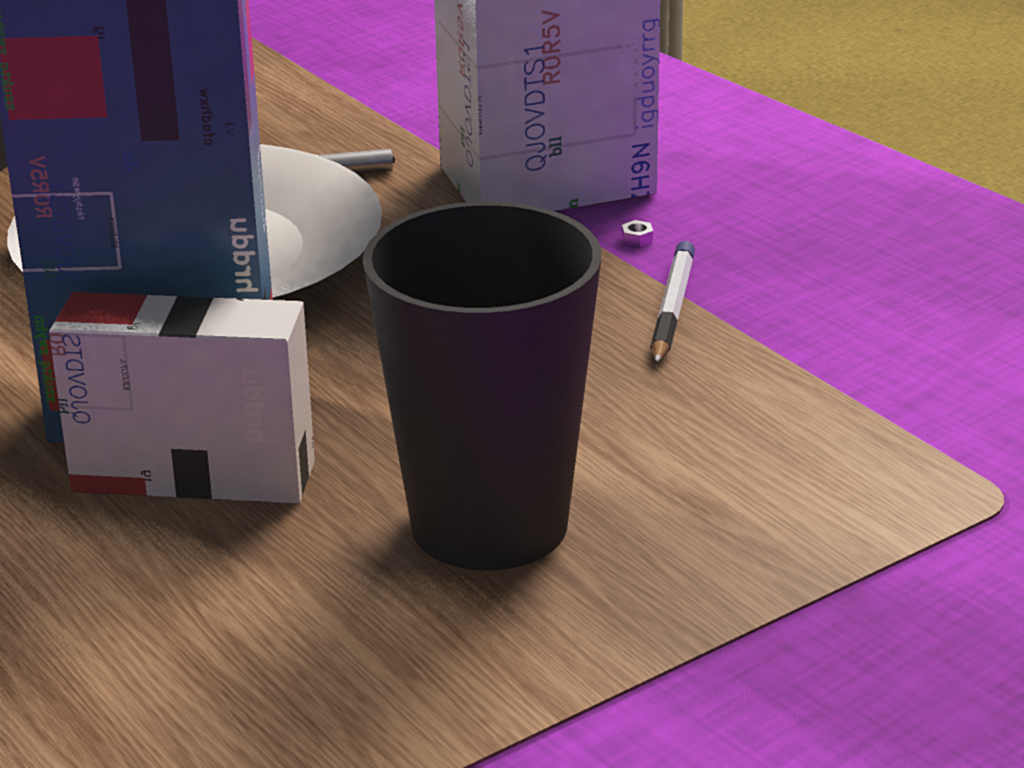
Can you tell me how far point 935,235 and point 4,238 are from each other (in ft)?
1.380

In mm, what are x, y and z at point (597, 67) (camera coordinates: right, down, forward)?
(38, -141, 1033)

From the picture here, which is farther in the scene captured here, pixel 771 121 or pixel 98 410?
pixel 771 121

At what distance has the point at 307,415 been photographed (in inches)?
34.04

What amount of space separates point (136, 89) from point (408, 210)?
26.0 cm

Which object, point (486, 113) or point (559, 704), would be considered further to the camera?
point (486, 113)

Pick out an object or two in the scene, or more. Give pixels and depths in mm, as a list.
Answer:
- pencil (672, 299): 972 mm
- box (184, 396): 839 mm

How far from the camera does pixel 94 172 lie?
2.752 feet

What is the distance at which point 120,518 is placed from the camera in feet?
2.797

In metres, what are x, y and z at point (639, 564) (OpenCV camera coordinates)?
(0.045, 0.064, 0.822)

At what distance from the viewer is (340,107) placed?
1.168 metres

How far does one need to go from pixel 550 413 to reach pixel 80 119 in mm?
202

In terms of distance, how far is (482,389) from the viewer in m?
0.772

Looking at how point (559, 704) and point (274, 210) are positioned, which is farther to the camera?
point (274, 210)

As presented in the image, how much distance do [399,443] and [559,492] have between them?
0.194 feet

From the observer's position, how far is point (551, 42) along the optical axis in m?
1.019

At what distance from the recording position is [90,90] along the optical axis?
2.698 ft

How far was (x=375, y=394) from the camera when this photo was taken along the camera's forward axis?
3.037ft
